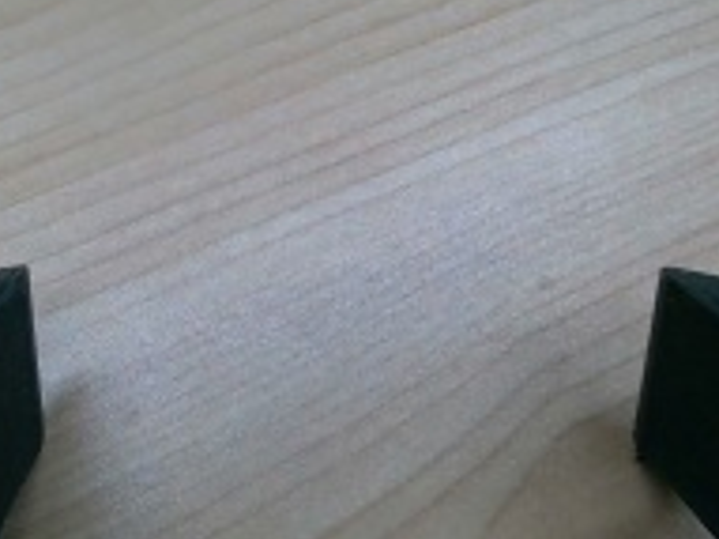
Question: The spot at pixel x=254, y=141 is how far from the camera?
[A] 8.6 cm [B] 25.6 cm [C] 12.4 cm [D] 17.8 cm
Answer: C

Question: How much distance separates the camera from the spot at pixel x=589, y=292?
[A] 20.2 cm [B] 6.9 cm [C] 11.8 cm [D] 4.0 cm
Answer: C

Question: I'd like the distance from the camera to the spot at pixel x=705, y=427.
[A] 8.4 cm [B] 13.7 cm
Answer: A

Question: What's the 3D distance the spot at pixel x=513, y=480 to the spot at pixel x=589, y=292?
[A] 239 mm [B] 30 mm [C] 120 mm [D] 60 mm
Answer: B

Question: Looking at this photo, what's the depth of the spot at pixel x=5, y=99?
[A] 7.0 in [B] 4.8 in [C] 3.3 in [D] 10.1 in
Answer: B

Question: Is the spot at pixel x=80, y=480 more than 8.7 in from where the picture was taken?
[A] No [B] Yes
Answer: A

